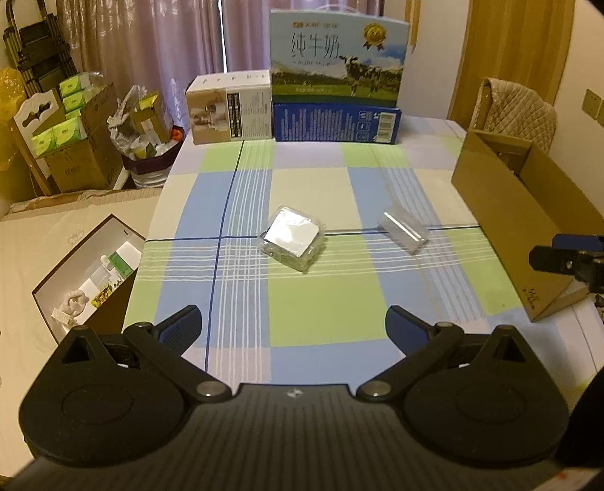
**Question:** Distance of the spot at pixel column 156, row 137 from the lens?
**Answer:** 981 millimeters.

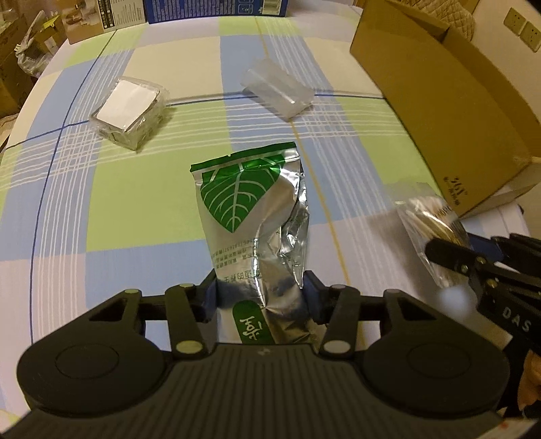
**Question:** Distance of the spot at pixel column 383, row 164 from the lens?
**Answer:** 256 millimeters.

